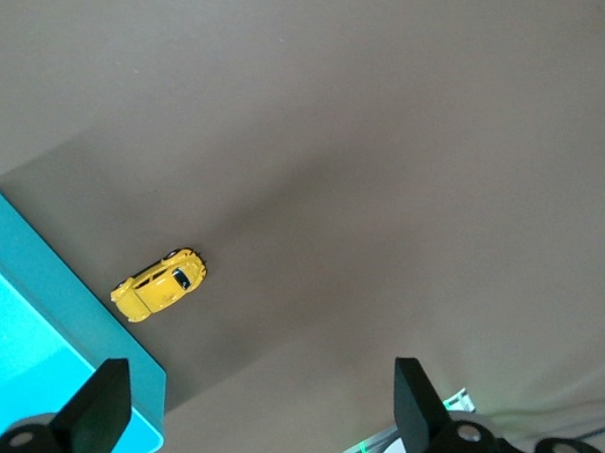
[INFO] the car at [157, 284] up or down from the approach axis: Down
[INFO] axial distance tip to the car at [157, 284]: 0.302 m
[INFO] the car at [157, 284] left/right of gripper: Left
